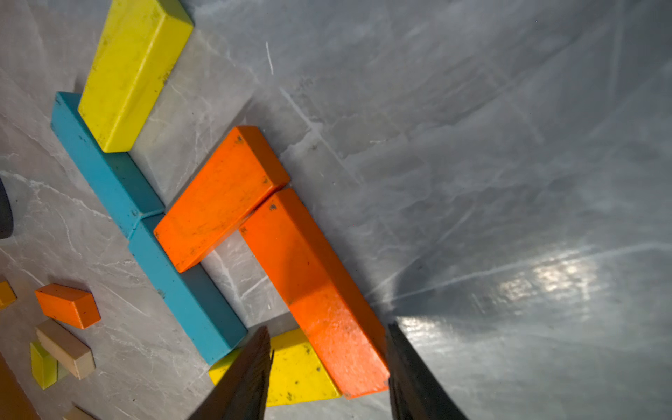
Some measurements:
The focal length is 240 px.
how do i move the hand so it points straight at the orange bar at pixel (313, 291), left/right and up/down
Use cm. left by 0.8 and up by 1.1
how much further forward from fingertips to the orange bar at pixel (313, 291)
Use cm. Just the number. 1.4
